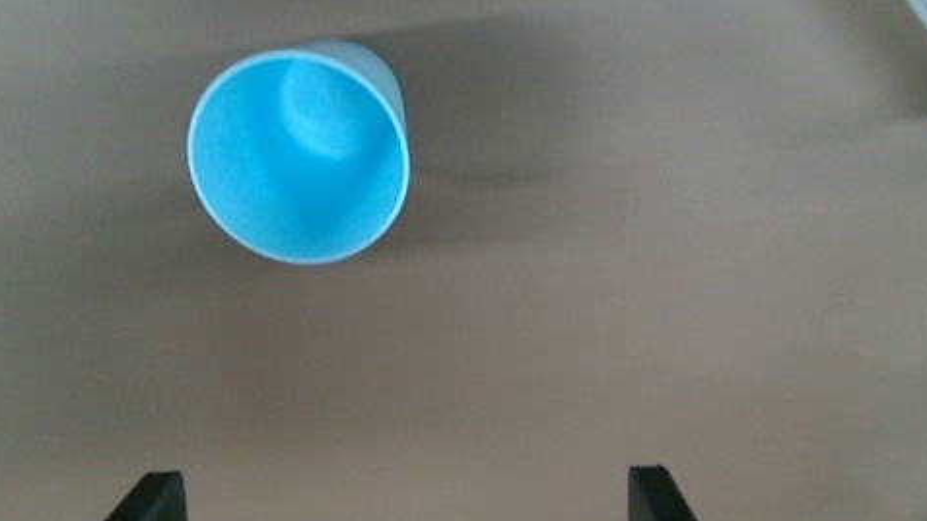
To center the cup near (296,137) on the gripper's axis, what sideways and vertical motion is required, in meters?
0.062 m to the left, 0.069 m up.
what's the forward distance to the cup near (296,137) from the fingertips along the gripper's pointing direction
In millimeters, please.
191 mm.
